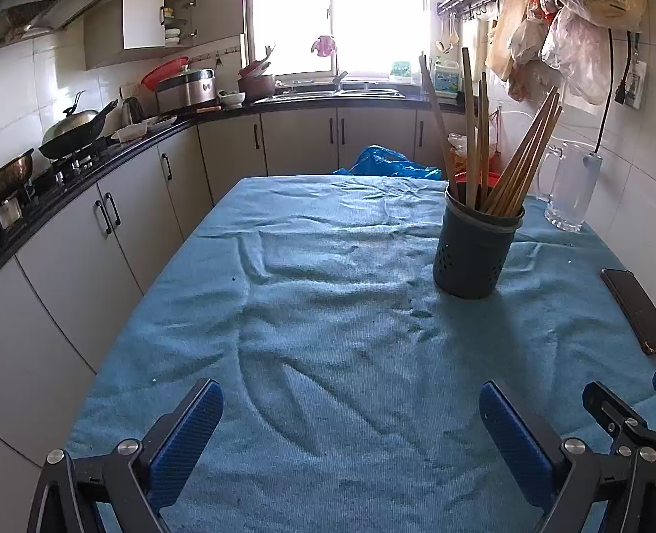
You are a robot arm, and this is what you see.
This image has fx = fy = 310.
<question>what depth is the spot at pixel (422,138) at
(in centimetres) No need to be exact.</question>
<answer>approximately 131 cm</answer>
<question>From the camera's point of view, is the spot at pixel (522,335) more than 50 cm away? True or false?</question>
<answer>false</answer>
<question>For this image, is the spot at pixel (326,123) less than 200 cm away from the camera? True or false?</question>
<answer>true</answer>
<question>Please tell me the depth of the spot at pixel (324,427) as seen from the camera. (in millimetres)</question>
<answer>approximately 195 mm</answer>
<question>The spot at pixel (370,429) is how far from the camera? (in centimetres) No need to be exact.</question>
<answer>approximately 19 cm</answer>
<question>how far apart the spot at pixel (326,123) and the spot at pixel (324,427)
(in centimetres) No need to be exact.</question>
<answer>approximately 138 cm</answer>
